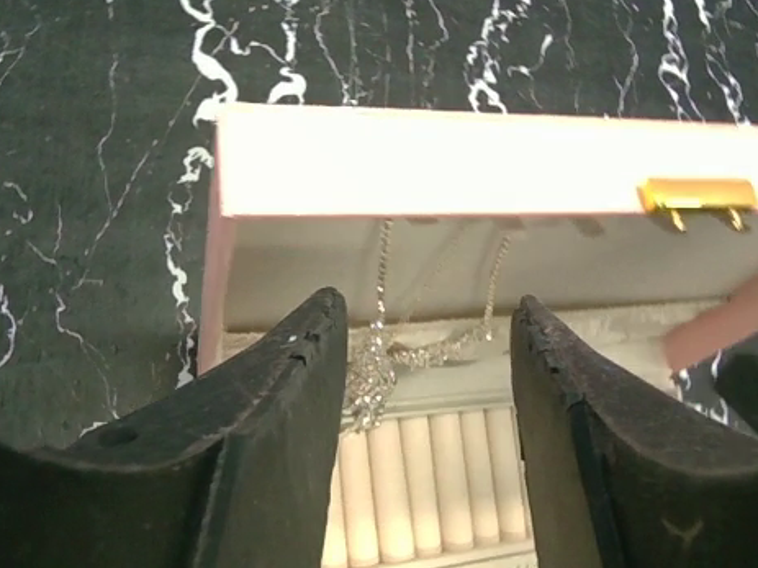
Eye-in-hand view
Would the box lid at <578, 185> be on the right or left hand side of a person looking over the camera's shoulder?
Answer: right
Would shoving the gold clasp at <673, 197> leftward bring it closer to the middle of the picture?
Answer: yes
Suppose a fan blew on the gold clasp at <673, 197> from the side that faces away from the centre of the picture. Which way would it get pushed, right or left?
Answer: left
